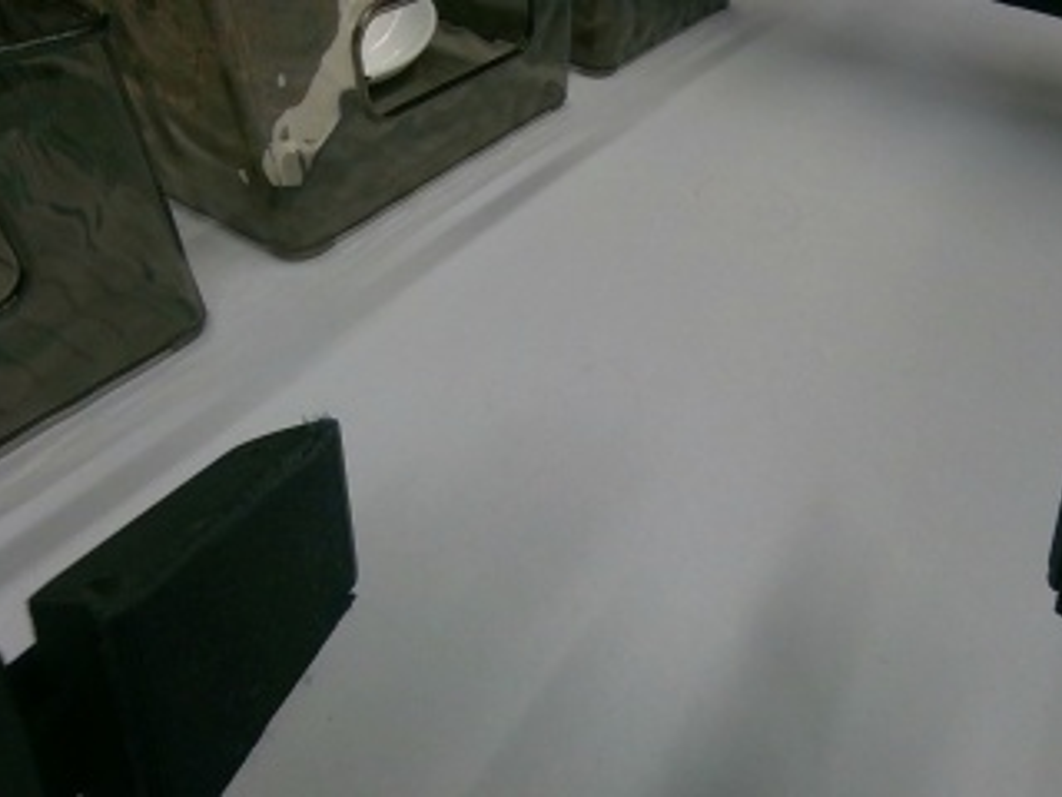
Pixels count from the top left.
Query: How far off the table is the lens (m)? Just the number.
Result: 0.144
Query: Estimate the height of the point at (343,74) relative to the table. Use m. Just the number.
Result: 0.051
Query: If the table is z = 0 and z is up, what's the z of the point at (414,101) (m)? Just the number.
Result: 0.034
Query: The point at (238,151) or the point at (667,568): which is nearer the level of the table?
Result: point at (667,568)
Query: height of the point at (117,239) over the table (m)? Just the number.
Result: 0.036
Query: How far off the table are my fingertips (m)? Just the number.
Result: 0.057
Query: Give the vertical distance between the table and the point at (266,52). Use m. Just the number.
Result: 0.062
